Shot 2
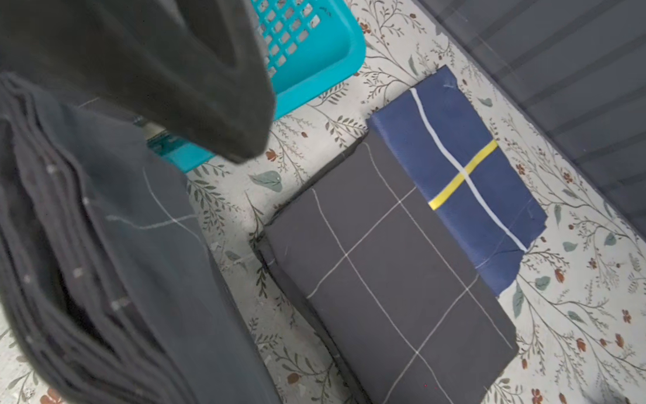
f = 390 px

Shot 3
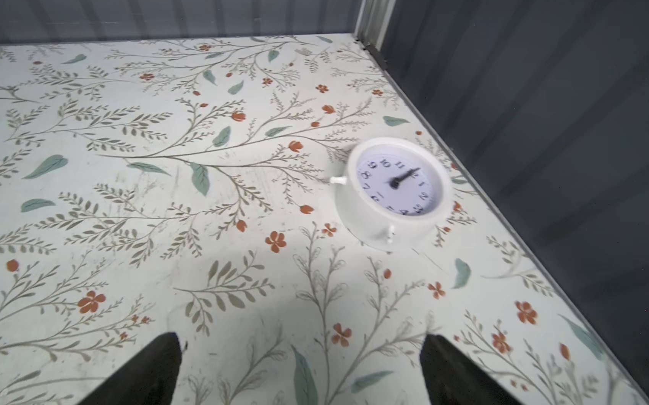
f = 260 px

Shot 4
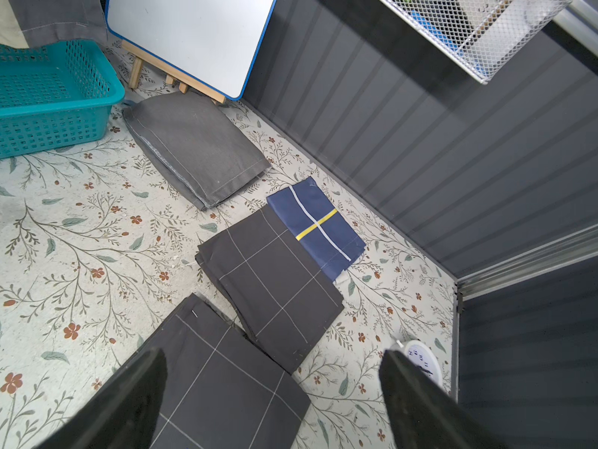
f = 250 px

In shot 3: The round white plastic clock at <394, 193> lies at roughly 21 centimeters from the camera.
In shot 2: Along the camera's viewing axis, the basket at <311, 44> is 33 centimeters out.
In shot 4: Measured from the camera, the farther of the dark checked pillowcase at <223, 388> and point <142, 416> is the dark checked pillowcase at <223, 388>.
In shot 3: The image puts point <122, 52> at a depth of 30 centimeters.
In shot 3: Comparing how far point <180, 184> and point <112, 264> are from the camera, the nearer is point <112, 264>.
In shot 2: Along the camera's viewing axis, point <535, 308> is 50 centimeters out.
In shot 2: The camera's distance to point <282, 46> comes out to 34 centimeters.
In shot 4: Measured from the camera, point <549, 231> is 60 centimeters away.
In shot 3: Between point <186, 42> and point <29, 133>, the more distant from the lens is point <186, 42>.
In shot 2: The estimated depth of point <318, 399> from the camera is 31 centimeters.
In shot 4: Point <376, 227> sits 68 centimeters from the camera.
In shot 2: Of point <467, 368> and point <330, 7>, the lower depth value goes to point <330, 7>.
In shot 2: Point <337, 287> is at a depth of 34 centimeters.
